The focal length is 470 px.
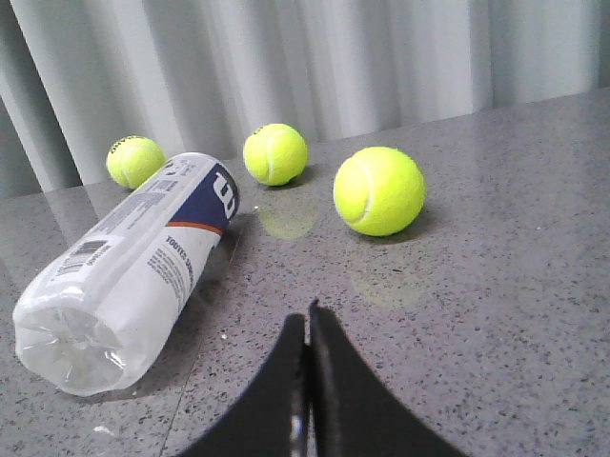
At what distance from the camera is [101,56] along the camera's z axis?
63.6cm

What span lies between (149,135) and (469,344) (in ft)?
1.85

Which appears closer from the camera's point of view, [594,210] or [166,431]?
[166,431]

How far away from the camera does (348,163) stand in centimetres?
33.9

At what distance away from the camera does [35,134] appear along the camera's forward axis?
2.154ft

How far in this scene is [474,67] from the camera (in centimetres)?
59.3

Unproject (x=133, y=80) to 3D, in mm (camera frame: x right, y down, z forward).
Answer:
(-235, -186, 633)

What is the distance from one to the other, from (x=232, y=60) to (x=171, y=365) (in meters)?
0.47

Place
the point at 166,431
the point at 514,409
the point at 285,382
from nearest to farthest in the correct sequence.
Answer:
the point at 285,382 < the point at 514,409 < the point at 166,431

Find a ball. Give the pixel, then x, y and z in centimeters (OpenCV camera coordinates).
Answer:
(379, 190), at (4.8, -1.9, 31.5)

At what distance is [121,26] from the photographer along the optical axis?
599 millimetres

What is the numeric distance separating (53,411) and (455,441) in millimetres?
196

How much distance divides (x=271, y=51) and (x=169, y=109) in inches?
6.14

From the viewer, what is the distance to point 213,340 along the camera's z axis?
0.27m

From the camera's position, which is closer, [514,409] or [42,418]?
[514,409]

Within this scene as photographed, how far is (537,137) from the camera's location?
0.48 meters

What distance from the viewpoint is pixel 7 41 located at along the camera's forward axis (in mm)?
614

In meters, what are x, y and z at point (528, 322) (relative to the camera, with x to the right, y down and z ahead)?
(0.106, 0.050, 0.228)

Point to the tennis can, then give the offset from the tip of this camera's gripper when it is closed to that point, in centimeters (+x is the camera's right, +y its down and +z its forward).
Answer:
[133, 261], offset (-9.5, -0.9, 13.6)
